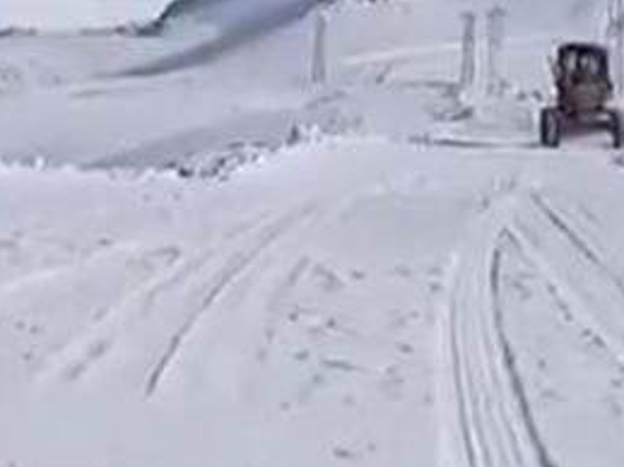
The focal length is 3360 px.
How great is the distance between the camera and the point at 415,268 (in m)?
26.8

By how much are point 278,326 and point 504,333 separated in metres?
1.45

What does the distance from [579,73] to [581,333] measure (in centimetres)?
5472

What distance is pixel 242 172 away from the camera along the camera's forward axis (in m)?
49.9

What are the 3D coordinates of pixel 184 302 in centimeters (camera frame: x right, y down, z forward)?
(-86, 46, 2273)

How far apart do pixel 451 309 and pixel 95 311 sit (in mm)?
2509

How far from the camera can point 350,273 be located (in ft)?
85.6

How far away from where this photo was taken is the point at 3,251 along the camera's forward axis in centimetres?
2763

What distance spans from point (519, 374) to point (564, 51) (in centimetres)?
6060

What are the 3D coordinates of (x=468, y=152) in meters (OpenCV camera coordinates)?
(2.97, -1.53, 63.76)

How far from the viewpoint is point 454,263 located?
90.7ft

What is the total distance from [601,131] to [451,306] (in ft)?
166

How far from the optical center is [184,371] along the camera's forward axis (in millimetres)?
17925

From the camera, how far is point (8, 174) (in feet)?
148

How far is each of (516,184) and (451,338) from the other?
83.7 feet

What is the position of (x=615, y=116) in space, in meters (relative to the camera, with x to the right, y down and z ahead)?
(6.68, -2.57, 73.69)

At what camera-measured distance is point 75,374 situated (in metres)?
17.7

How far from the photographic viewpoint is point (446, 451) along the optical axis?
14480 mm
